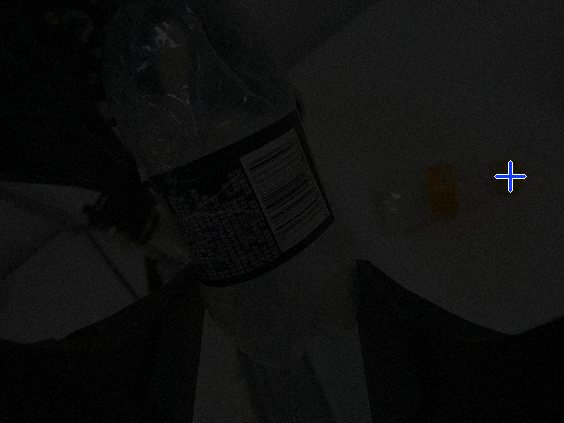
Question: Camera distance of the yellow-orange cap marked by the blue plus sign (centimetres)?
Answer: Close to 33.8 cm.

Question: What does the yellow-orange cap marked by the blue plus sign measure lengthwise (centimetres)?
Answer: 3.3 cm end to end.

